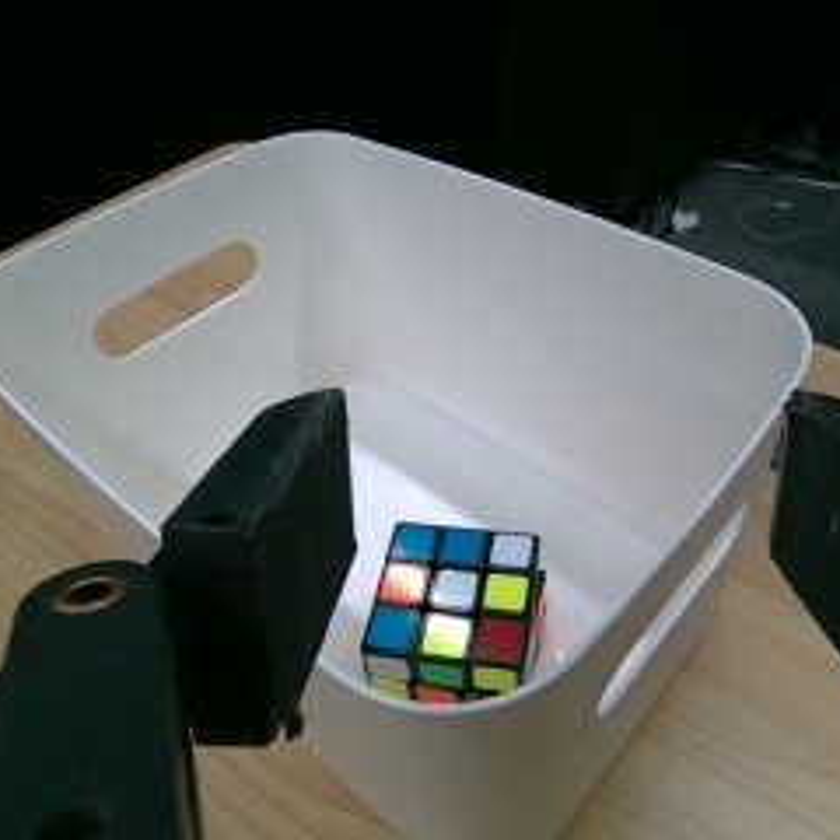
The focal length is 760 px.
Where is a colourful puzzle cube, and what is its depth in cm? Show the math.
Location: (449, 642)
Edges: (373, 607), (540, 624)
Size in pixels = sqrt((540 - 373)^2 + (624 - 607)^2) = 168 px
Actual size ≈ 5.8 cm
Depth = focal length * actual size / size in pixels = 760 * 5.8 / 168 = 26.2 cm
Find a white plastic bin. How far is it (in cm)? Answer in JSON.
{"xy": [568, 365], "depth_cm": 33.2}
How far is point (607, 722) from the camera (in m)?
0.22
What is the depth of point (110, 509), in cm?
21.7
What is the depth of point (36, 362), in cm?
29.7
